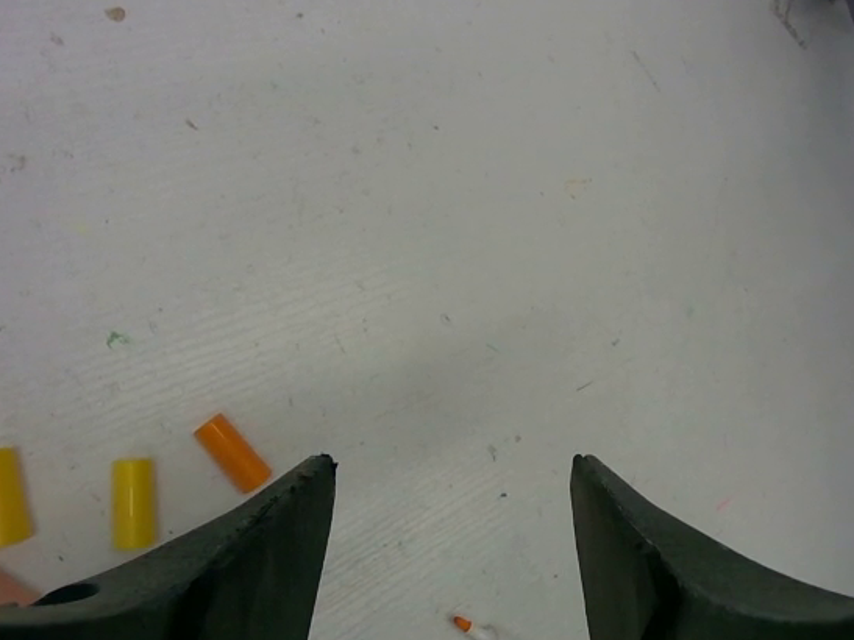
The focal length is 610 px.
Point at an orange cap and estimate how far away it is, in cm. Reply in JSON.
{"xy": [233, 455], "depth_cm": 22.5}
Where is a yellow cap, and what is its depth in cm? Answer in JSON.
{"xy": [8, 517], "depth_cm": 19.1}
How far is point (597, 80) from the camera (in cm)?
34.7
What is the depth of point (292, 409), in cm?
24.2
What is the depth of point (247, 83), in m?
0.250
